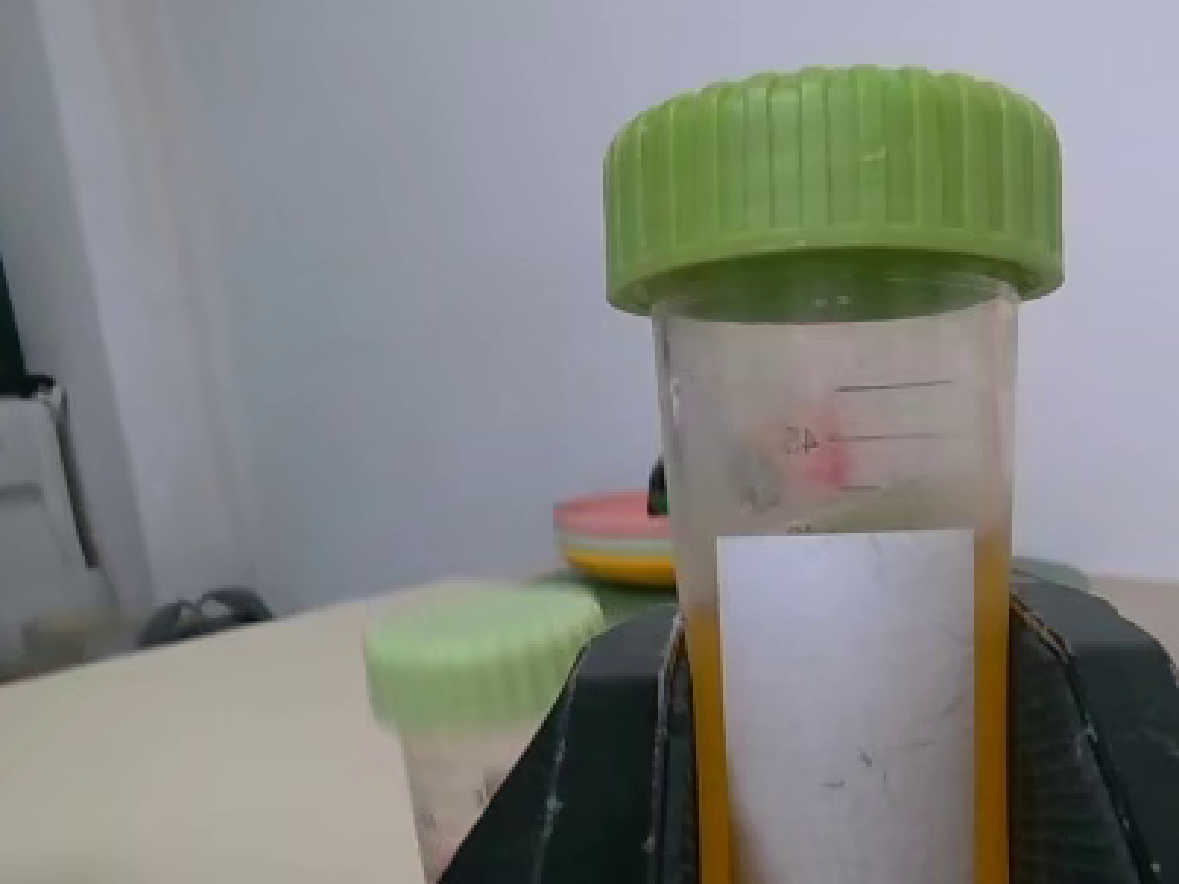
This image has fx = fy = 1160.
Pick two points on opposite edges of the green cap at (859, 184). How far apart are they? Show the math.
True span ≈ 3.1 cm
Endpoints: (606, 194), (1059, 177)
Span in pixels = √((1059 − 606)² + (194 − 177)²) = 453 px
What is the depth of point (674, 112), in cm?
7.4
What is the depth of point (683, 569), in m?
0.085
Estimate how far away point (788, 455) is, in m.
0.078
